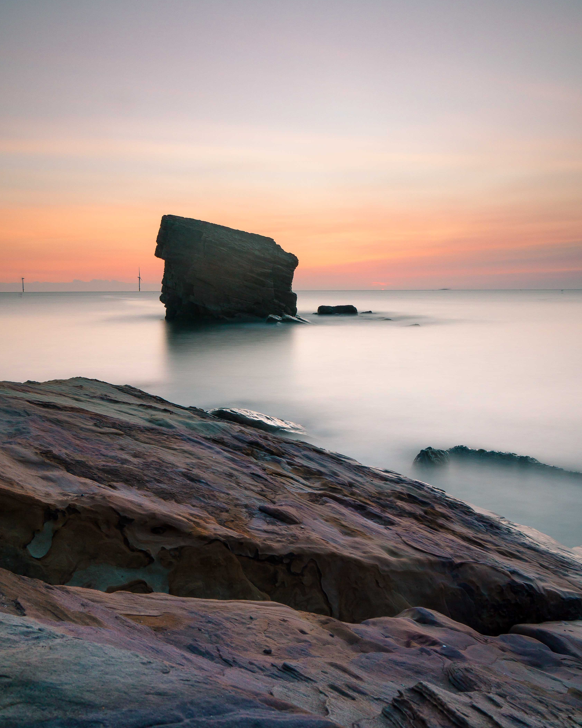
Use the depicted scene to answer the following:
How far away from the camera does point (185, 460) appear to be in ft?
15.1

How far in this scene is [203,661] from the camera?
2.14 metres

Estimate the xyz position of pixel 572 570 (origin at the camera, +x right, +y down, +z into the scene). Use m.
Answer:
(2.83, 2.08, 5.00)

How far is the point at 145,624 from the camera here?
2402 millimetres

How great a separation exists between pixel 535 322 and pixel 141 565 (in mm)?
61641

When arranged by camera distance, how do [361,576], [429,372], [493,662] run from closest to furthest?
[493,662], [361,576], [429,372]

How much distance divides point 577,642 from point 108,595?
3.17 meters

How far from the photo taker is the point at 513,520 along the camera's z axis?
291 inches

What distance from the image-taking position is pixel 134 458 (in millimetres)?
4361

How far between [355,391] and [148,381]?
774cm

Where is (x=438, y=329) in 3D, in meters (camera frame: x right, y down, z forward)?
(14.42, -3.32, 49.30)

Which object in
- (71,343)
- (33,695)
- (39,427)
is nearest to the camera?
(33,695)

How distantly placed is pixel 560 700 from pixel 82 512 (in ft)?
9.43

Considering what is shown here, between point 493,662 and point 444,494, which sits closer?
point 493,662

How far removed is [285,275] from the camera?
48.8 metres

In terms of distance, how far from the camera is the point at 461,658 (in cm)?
277

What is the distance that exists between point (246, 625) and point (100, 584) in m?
0.98

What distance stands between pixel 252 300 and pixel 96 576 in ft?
150

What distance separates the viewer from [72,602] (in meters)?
2.37

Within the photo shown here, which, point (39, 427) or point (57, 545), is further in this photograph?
point (39, 427)

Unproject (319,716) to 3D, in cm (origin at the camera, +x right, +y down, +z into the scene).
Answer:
(10, 127, 177)

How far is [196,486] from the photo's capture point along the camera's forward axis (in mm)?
4163
